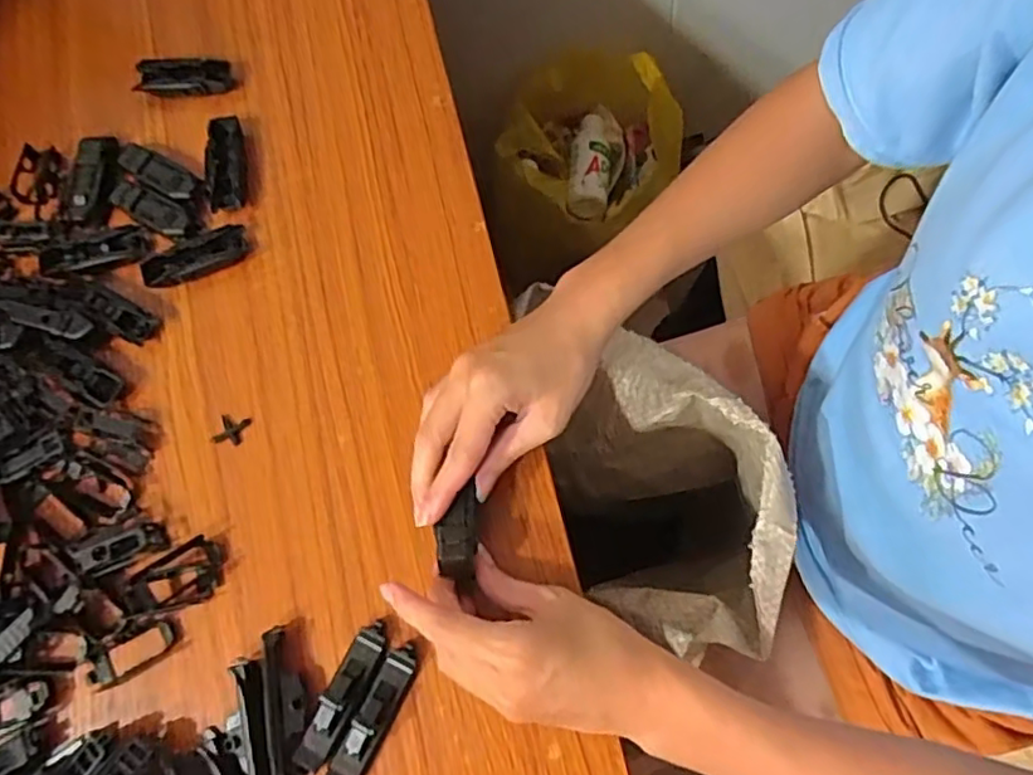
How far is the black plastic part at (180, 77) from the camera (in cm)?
48.0
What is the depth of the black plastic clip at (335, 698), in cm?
37.2
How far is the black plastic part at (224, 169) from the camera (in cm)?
46.2
